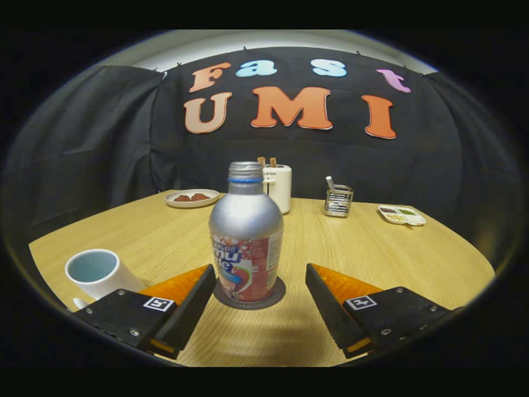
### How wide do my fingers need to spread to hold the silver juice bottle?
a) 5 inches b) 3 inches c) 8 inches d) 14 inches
b

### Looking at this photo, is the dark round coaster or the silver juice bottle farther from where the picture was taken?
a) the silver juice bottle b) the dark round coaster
b

